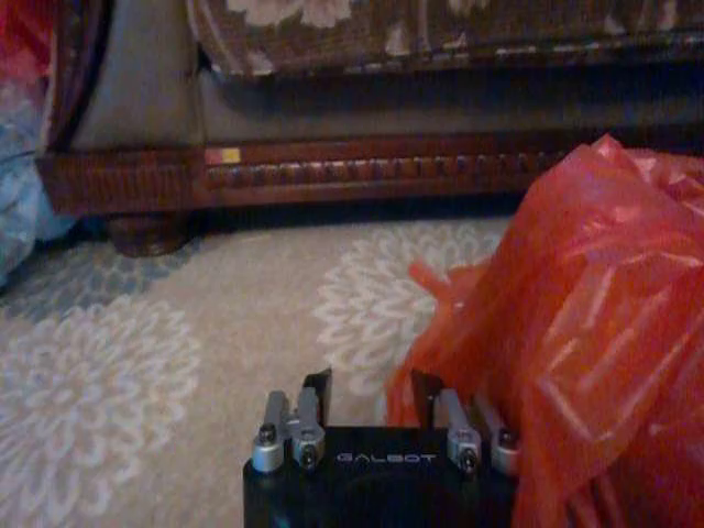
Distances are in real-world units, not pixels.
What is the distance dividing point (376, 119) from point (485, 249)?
29.1 centimetres

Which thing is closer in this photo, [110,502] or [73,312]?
[110,502]

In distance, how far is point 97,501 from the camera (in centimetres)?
36.9

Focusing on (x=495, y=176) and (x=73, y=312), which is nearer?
(x=73, y=312)

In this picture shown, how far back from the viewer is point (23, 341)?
52.8cm

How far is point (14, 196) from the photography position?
0.60m

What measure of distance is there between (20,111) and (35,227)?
0.479 ft

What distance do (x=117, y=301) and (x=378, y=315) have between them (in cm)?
43.5

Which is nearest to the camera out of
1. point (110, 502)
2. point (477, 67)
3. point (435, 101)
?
point (110, 502)

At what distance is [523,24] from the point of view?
0.50 meters

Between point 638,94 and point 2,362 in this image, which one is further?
point 638,94

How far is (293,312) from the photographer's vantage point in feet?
1.88

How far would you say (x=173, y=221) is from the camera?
2.231 feet

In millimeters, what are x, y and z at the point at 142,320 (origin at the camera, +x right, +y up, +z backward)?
(-338, -62, -562)

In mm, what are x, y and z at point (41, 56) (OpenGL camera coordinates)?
(-531, 267, -599)

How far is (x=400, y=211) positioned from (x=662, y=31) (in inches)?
18.96

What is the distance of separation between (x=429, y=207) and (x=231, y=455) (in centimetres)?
58.4

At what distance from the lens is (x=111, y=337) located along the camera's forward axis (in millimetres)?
536

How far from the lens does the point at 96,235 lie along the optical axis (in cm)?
73.2

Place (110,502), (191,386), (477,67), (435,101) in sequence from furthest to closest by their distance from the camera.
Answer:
(435,101) → (477,67) → (191,386) → (110,502)

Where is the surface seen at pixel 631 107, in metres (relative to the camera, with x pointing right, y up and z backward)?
(0.514, 0.226, -0.665)

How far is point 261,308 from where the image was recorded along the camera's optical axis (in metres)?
0.58

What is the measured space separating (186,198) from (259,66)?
0.24 meters
